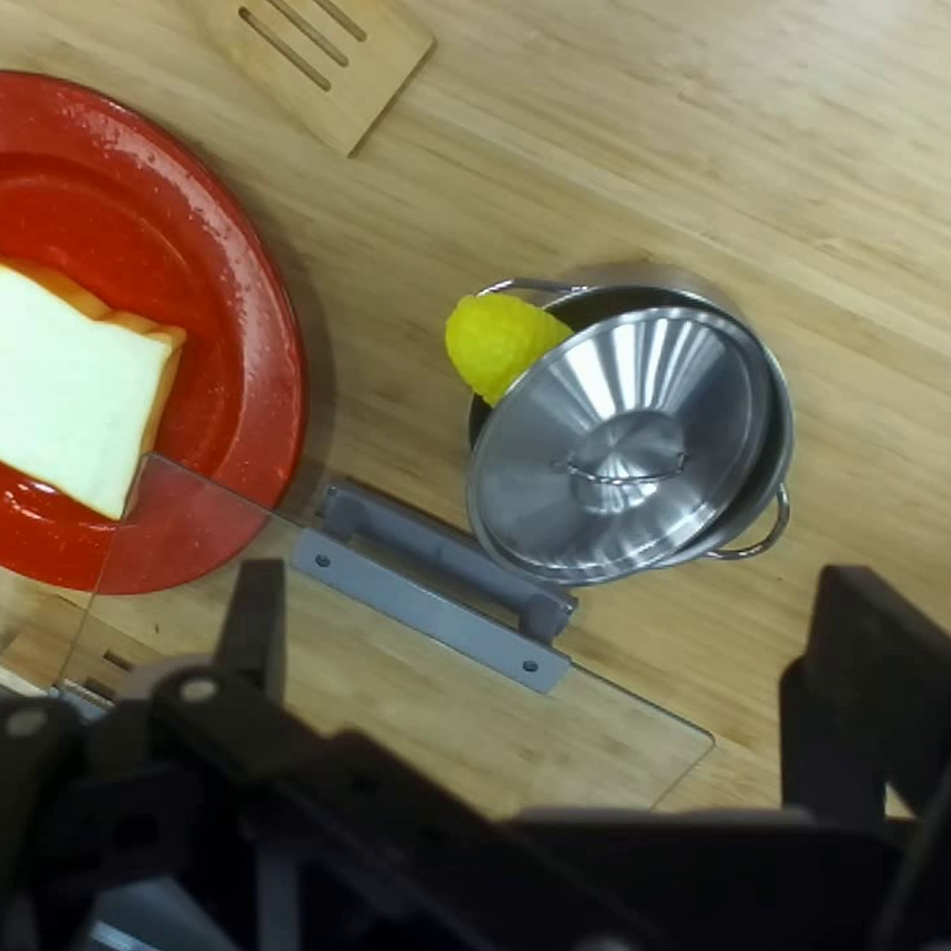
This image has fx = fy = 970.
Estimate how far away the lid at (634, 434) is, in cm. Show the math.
True size ≈ 12.3 cm
Edge pixels: (488, 550), (754, 340)
Size in pixels = √((754 - 488)² + (550 - 340)²) = 339 px
Depth = focal length · true size / size in pixels = 970 · 12.3 / 339 = 35.2 cm
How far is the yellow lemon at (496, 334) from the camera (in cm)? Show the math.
True size ≈ 3.3 cm
Edge pixels: (458, 370), (530, 304)
Size in pixels = √((530 - 458)² + (370 - 304)²) = 98 px
Depth = focal length · true size / size in pixels = 970 · 3.3 / 98 = 32.7 cm
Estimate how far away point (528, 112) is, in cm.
38.3
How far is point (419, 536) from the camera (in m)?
0.456
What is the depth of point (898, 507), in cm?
42.9
